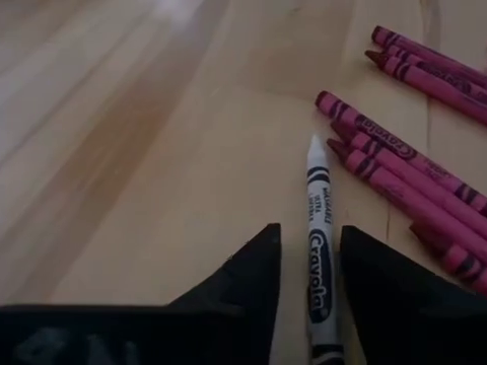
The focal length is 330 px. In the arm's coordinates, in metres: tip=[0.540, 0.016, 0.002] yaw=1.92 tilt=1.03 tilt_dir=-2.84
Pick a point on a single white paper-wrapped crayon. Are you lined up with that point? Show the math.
Single white paper-wrapped crayon: pixel (318, 241)
Spot straight below the gripper: (313, 242)
Offset right in the image ≈ 0.002 m
Offset up in the image ≈ -0.002 m
Image right, in the arm's axes = (cos(yaw), sin(yaw)) = (cos(1.92), sin(1.92)) = (-0.342, 0.940)
Image up, in the arm's axes = (-sin(yaw), cos(yaw)) = (-0.940, -0.342)
Move = offset right × image right + offset up × image up = 0.002 × (-0.342, 0.940) + (-0.002) × (-0.940, -0.342) = (0.001, 0.003) m
New position = tip + move = (0.540, 0.016) + (0.001, 0.003) = (0.541, 0.019) m
Distance to move = √(0.001² + 0.003²) = 0.003 m
Lined up (within 0.02 m)? 0.003 < 0.02, so yes
